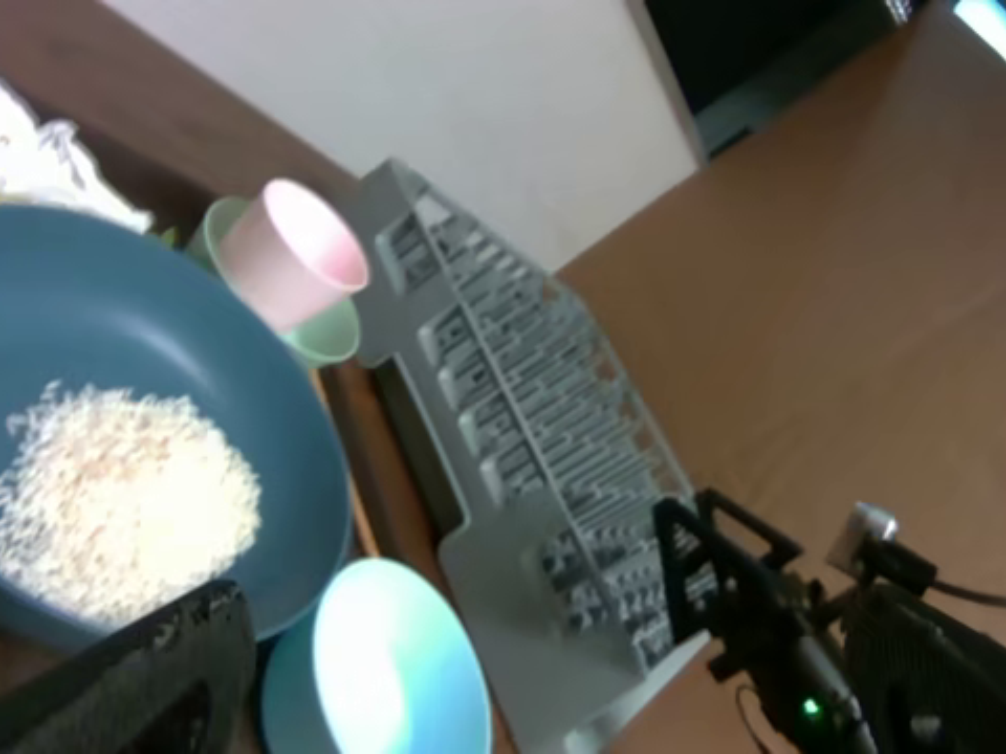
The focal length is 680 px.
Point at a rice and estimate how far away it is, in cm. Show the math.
Position in the image: (116, 503)
Endpoints: (11, 464), (246, 548)
Size in the image = √((246 − 11)² + (548 − 464)²) = 250 px
True size ≈ 10.2 cm
Depth = focal length × true size ÷ size in the image = 680 × 10.2 ÷ 250 = 27.7 cm
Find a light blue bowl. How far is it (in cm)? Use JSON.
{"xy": [384, 671], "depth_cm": 36.5}
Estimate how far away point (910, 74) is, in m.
0.990
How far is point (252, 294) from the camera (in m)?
0.373
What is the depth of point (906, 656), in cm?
8.3
